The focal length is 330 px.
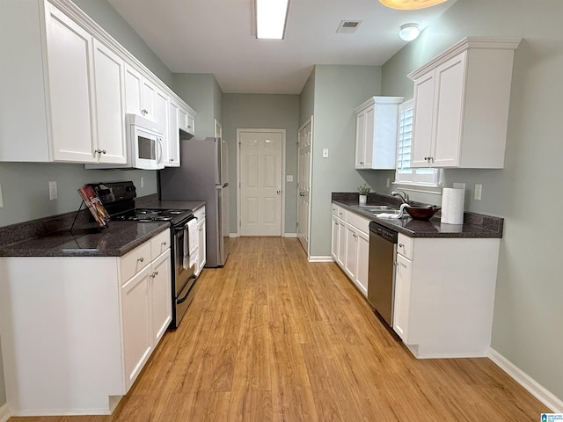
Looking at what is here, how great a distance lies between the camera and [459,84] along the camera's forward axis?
88.1 inches

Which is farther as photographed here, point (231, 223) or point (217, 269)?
point (231, 223)

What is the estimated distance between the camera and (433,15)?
9.91 ft

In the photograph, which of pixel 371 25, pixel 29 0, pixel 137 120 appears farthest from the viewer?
pixel 371 25

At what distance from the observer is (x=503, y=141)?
7.29 feet

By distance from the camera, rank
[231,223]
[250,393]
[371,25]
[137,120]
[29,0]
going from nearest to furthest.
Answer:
[29,0]
[250,393]
[137,120]
[371,25]
[231,223]

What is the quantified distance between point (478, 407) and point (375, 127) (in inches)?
116

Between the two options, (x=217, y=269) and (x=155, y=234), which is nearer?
(x=155, y=234)

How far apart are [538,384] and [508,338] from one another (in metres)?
0.31

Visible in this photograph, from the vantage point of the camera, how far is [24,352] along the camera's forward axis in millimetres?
1685

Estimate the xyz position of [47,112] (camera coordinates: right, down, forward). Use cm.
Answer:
(-111, -47, 155)

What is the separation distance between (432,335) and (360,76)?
3.52 metres

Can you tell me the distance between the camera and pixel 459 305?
231 centimetres

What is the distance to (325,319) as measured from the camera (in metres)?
2.93

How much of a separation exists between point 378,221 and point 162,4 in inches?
106

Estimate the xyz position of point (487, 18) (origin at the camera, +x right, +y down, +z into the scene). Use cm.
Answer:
(153, -142, 241)

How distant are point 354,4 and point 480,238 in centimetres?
221

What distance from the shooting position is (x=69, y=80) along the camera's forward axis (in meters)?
1.71

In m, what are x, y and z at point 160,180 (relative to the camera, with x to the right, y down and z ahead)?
(-1.56, -0.39, 4.21)

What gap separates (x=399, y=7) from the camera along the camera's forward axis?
2.02 m

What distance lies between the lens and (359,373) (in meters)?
2.16

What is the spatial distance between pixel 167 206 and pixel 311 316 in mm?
1992

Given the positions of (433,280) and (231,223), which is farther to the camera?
(231,223)
